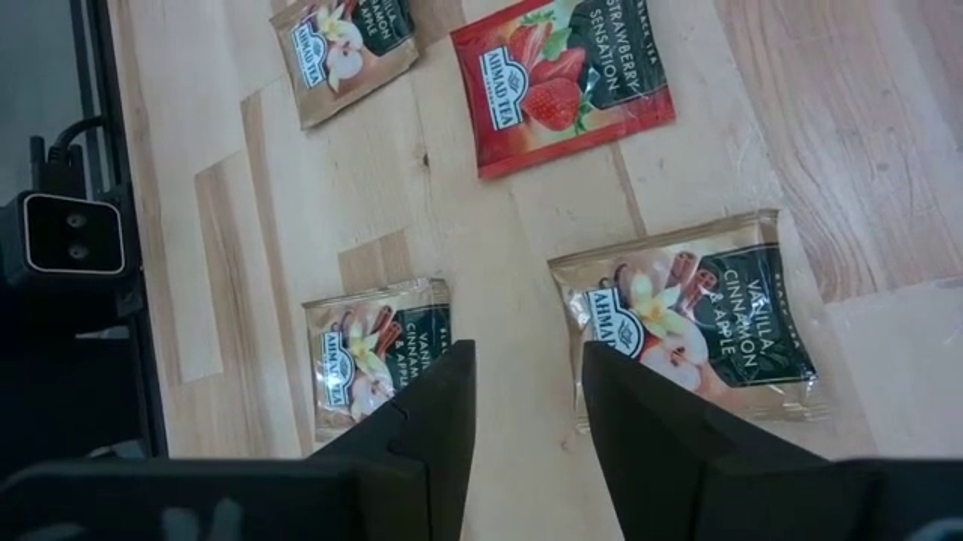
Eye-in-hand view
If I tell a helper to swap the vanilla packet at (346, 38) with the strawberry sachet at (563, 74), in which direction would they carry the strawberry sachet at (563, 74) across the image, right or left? left
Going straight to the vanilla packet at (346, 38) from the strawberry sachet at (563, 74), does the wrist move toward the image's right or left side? left
